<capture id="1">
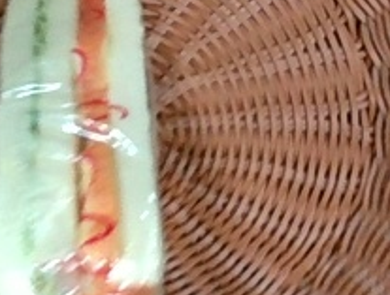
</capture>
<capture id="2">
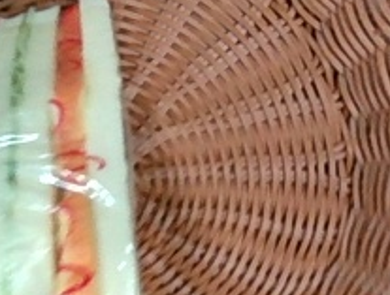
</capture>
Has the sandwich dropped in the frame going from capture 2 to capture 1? no
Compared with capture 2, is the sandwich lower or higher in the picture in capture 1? higher
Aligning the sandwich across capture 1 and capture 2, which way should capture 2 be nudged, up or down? up
